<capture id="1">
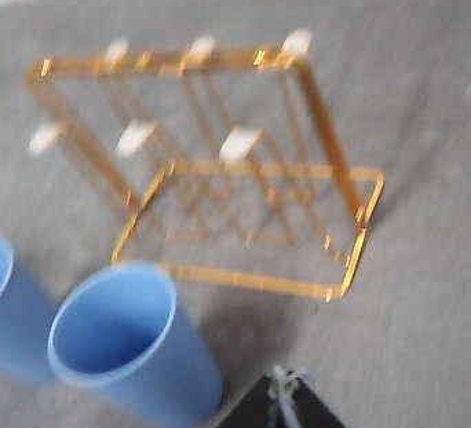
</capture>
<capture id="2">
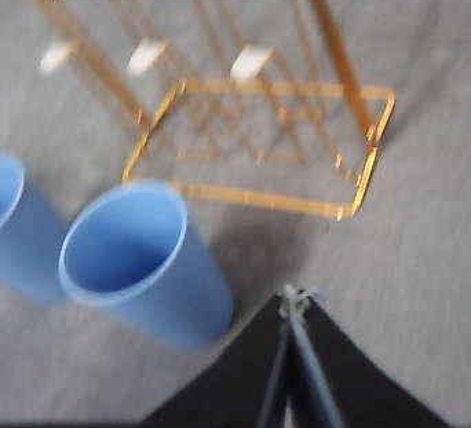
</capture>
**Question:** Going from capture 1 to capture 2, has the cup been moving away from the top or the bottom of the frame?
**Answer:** the bottom

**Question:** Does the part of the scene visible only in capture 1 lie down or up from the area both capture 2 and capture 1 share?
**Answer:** up

